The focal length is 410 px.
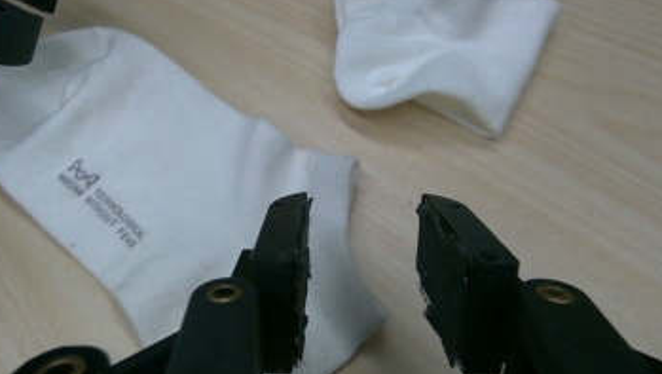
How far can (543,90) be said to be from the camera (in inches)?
6.96

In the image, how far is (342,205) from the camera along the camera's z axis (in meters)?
0.147

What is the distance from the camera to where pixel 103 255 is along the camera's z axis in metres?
0.141

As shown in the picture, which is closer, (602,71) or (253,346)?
(253,346)

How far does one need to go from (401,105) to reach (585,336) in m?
0.130

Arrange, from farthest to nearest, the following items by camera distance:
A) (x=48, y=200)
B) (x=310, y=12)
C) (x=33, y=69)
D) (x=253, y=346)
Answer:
1. (x=310, y=12)
2. (x=33, y=69)
3. (x=48, y=200)
4. (x=253, y=346)

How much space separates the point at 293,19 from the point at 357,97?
2.62 inches

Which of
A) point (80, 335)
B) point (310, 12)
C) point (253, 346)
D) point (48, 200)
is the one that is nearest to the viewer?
point (253, 346)

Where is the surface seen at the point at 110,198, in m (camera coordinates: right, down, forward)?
(-0.083, 0.004, 0.153)

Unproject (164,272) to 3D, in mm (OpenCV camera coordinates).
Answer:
(-56, 29, 137)

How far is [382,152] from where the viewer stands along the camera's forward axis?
0.161m

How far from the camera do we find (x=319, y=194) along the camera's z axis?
5.88 inches

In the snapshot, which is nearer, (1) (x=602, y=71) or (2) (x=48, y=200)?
(2) (x=48, y=200)

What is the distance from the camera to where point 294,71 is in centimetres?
18.6

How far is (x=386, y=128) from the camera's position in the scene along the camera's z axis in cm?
16.8

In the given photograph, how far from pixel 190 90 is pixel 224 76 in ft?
0.063

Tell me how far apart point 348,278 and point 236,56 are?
4.64 inches

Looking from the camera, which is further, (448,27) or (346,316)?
(448,27)

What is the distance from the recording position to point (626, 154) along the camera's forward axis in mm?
158

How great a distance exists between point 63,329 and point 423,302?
11.5 cm

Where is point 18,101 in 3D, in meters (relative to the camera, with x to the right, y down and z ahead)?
(-0.128, -0.035, 0.167)

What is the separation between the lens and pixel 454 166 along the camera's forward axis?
0.516 feet

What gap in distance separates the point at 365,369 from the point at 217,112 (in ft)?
0.368
